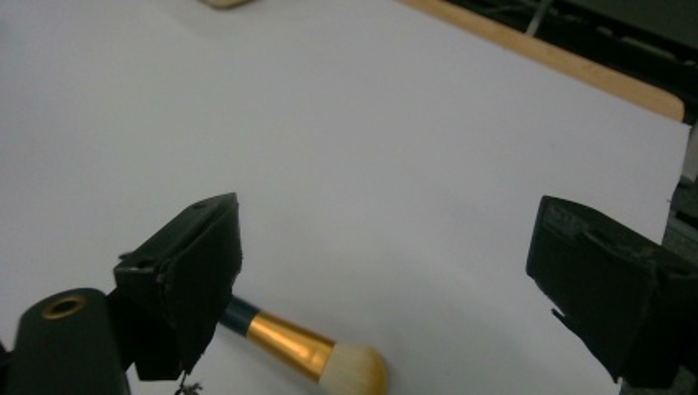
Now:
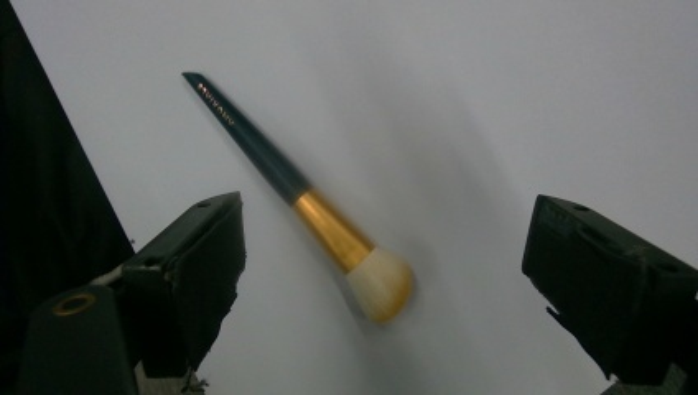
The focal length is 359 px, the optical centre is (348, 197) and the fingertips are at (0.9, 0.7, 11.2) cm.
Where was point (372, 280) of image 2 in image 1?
[343, 372]
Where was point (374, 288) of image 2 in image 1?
[347, 379]
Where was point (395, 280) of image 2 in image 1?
[365, 364]
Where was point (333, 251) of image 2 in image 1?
[297, 362]
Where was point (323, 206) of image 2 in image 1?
[275, 322]
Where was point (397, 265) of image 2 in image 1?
[362, 351]
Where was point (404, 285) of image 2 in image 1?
[376, 368]
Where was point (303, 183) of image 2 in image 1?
[251, 309]
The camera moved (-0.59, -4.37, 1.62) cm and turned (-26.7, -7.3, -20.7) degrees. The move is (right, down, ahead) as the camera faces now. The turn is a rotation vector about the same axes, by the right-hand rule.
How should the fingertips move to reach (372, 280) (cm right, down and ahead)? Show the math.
In image 1: (343, 372)
Lens distortion: small
With the camera's turn undone = (343, 372) rotated by (26.7, 7.3, 20.7) degrees = (360, 192)
Disparity in y = 192 - 280 = -88 px
Pixels from centre = 192 - 197 = -5 px
Depth = (focal length · move down - pixels from centre · move ahead) / disparity = (359 · (-4.37) - (-5) · 1.62) / (-88) = (-1568.83 - (-8.1)) / (-88) = -1560.73 / (-88) = 17.7 cm
Right of the camera = (x - centre x) · depth / focal length = (372 - 348) · 17.7 / 359 = 1.2 cm
Down from the camera = (y - centre y) · depth / focal length = (280 - 197) · 17.7 / 359 = 4.1 cm
Offset = (right, down, depth) - fingertips = (1.2, 4.1, 17.7) - (0.9, 0.7, 11.2) = (0.3, 3.4, 6.5) cm
Between the fingers? no
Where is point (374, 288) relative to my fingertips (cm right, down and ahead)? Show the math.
In image 1: (347, 379)
Lens distortion: small
With the camera's turn undone = (347, 379) rotated by (26.7, 7.3, 20.7) degrees = (361, 198)
Disparity in y = 198 - 288 = -90 px
Pixels from centre = 198 - 197 = 1 px
Depth = (focal length · move down - pixels from centre · move ahead) / disparity = (359 · (-4.37) - 1 · 1.62) / (-90) = (-1568.83 - 1.62) / (-90) = -1570.45 / (-90) = 17.4 cm
Right of the camera = (x - centre x) · depth / focal length = (374 - 348) · 17.4 / 359 = 1.3 cm
Down from the camera = (y - centre y) · depth / focal length = (288 - 197) · 17.4 / 359 = 4.4 cm
Offset = (right, down, depth) - fingertips = (1.3, 4.4, 17.4) - (0.9, 0.7, 11.2) = (0.4, 3.7, 6.2) cm
Between the fingers? no
